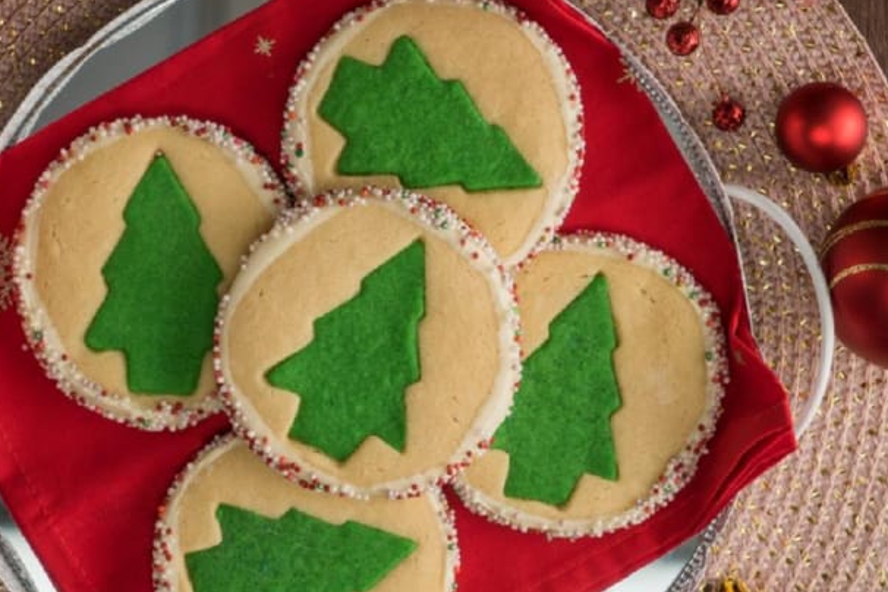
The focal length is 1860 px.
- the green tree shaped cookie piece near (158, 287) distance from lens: 21.7 inches
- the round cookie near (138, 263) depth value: 21.6 inches
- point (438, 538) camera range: 22.3 inches
